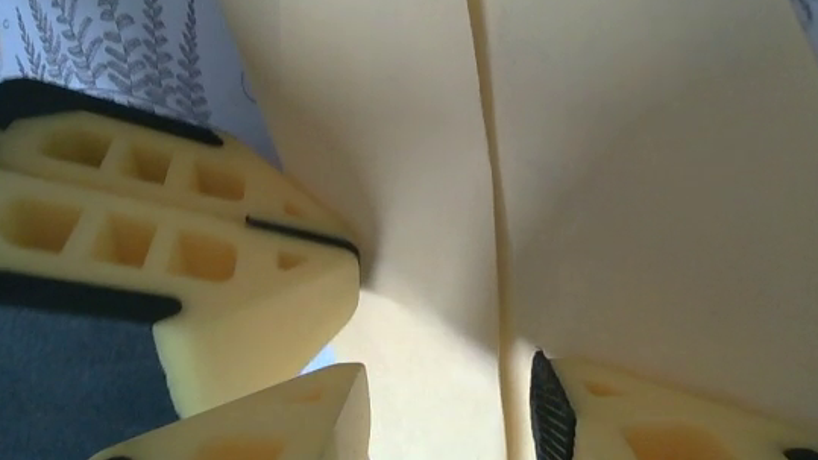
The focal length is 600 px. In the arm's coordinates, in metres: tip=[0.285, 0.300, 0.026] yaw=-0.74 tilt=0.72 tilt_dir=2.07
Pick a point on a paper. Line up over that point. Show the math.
Paper: at (694, 239)
Spot straight below the gripper: (501, 353)
Error right in the image ≈ 0.031 m
Error up in the image ≈ 0.027 m
Image right, in the arm's axes = (cos(yaw), sin(yaw)) = (cos(-0.74), sin(-0.74)) = (0.738, -0.674)
Image up, in the arm's axes = (-sin(yaw), cos(yaw)) = (0.674, 0.738)
Move = error right × image right + error up × image up = 0.031 × (0.738, -0.674) + 0.027 × (0.674, 0.738) = (0.041, -0.001) m
New position = tip + move = (0.285, 0.300) + (0.041, -0.001) = (0.326, 0.299) m
Length of the move = √(0.041² + (-0.001)²) = 0.041 m
Lined up before the move (within 0.02 m)? 0.041 ≥ 0.02, so no
